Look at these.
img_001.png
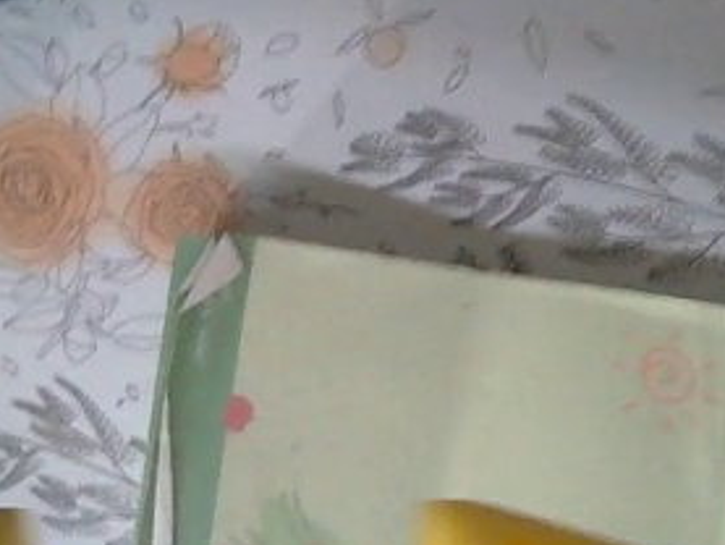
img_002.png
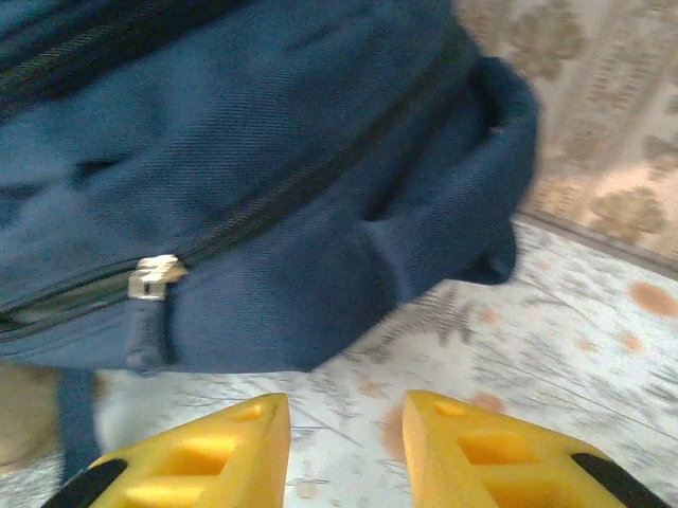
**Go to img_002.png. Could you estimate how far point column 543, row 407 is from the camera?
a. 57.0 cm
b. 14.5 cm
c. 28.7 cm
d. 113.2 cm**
c. 28.7 cm

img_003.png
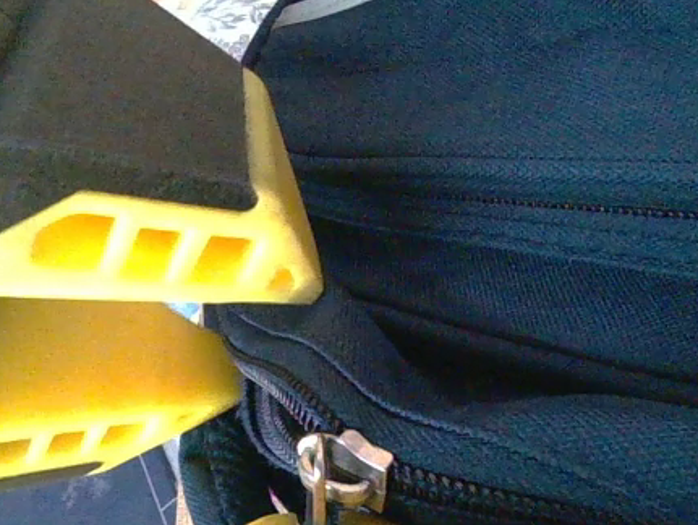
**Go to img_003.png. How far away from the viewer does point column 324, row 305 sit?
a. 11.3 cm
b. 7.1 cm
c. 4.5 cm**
a. 11.3 cm

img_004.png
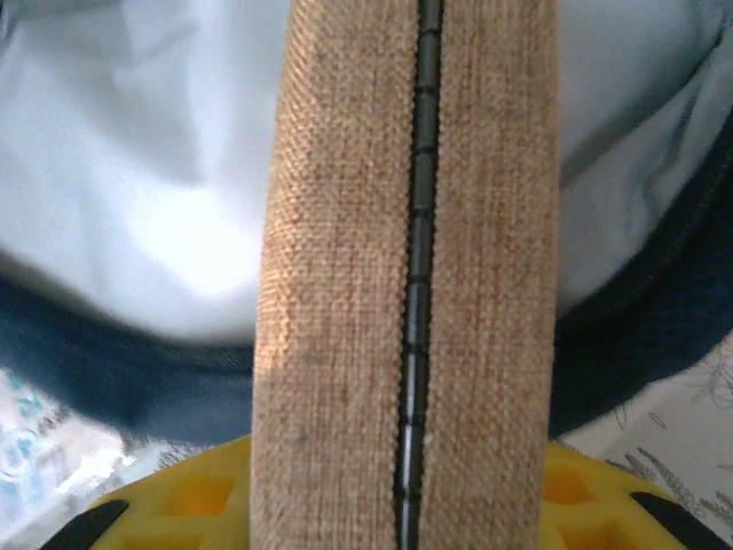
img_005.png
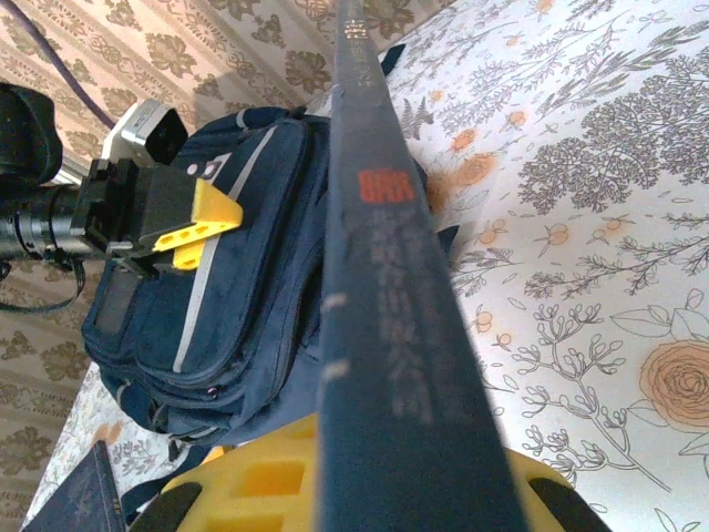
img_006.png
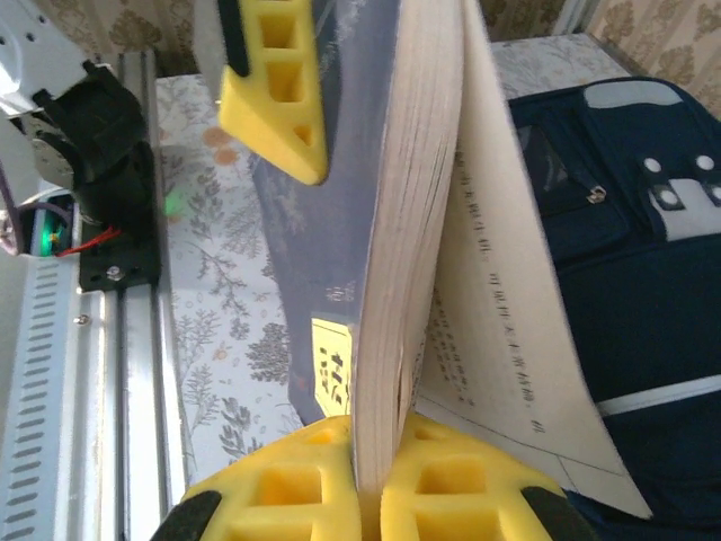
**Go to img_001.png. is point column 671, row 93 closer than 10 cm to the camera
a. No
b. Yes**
a. No

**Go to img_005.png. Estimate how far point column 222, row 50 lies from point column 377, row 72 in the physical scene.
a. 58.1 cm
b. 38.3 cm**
a. 58.1 cm

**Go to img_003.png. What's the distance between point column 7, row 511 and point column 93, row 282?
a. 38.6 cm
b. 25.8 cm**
b. 25.8 cm

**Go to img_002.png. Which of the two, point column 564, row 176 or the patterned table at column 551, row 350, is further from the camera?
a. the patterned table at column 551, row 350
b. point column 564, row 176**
b. point column 564, row 176

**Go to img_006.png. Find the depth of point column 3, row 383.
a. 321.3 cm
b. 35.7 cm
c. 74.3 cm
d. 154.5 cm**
b. 35.7 cm

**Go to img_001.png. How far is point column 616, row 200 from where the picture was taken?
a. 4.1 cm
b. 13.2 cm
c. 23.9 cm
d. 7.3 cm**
c. 23.9 cm

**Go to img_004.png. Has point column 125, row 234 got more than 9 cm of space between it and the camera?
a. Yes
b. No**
a. Yes

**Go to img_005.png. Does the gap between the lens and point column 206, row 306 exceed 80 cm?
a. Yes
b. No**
b. No

